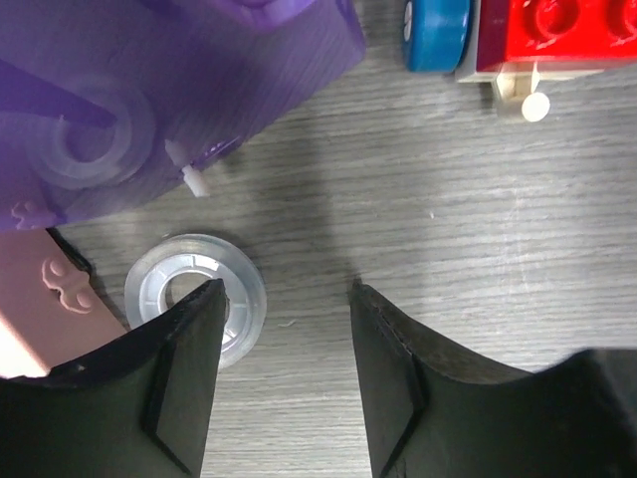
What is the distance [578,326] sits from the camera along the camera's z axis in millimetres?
154

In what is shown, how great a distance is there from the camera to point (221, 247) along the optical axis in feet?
0.494

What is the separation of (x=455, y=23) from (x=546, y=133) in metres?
0.054

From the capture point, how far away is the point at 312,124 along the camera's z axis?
140mm

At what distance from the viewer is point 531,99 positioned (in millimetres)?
110

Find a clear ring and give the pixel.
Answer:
[160,274]

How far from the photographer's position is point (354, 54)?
0.125 metres

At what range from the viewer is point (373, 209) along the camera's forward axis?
5.76 inches

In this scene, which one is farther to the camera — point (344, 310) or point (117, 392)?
point (344, 310)

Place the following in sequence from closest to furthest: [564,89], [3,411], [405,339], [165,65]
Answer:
[3,411]
[165,65]
[405,339]
[564,89]

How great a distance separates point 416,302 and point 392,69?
7.8 centimetres

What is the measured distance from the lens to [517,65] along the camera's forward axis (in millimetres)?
98

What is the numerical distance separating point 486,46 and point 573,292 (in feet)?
0.308

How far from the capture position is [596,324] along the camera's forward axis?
153 millimetres

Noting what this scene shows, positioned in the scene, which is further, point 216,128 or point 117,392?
point 216,128

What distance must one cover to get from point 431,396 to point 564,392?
30 mm

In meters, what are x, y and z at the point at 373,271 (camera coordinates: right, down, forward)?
(0.019, 0.011, 0.151)

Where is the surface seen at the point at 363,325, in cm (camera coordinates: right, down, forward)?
(1.3, 2.5, 12.7)
